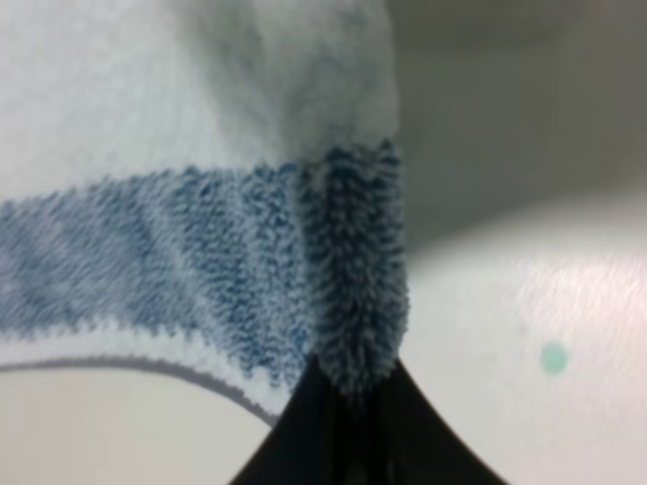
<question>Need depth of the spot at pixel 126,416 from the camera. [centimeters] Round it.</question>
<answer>25 centimeters</answer>
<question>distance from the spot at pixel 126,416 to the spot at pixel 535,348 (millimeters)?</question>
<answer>166 millimeters</answer>
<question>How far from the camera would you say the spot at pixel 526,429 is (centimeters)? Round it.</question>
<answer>16 centimeters</answer>
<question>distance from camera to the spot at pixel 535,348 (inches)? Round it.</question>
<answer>6 inches</answer>
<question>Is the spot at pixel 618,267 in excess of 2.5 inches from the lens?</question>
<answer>yep</answer>
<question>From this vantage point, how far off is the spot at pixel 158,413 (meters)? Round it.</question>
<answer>0.24 meters</answer>
